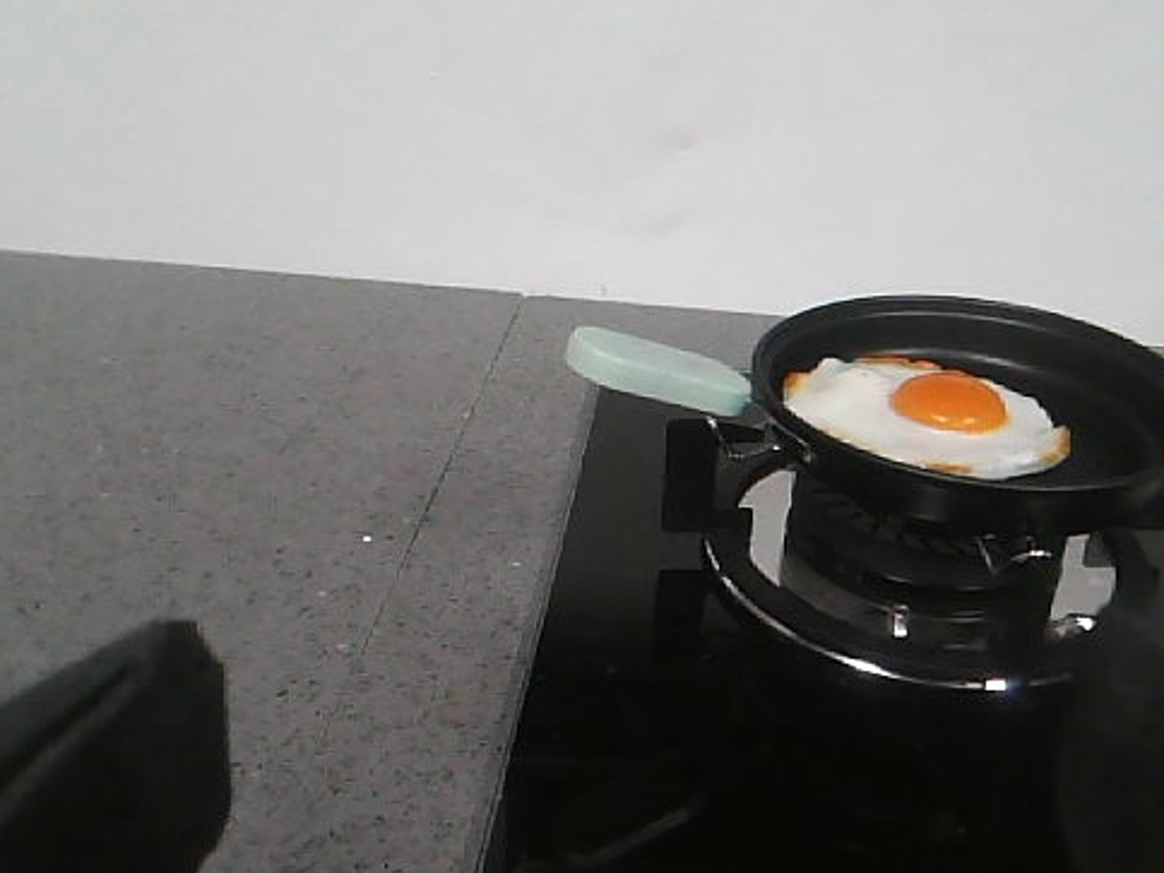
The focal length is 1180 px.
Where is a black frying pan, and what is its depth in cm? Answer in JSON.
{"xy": [1138, 417], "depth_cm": 46.3}
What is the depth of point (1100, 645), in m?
0.10
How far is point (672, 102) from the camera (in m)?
0.67
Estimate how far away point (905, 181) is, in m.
0.69
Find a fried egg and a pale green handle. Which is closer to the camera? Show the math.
Fried egg: pixel (924, 414), depth: about 44.5 cm
Pale green handle: pixel (624, 361), depth: about 36.9 cm
Compare the depths: 36.9 < 44.5
Closer: pale green handle
